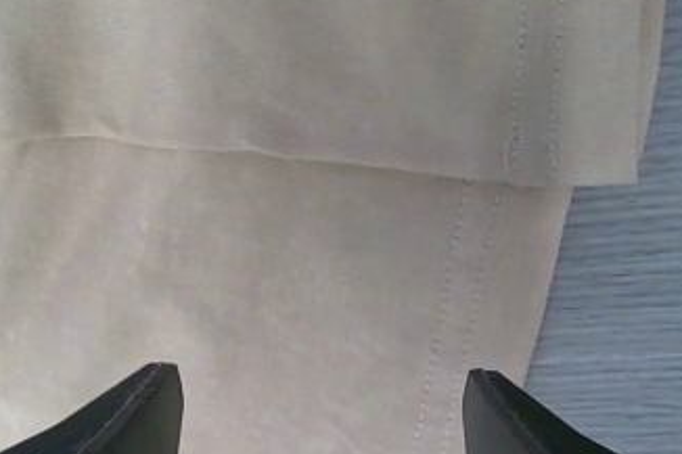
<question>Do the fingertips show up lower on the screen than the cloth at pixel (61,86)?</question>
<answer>yes</answer>
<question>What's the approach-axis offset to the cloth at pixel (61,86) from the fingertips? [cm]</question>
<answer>roughly 7.1 cm</answer>
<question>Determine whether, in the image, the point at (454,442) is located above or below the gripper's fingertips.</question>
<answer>below</answer>
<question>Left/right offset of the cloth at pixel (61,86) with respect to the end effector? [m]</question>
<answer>left: 0.059 m</answer>
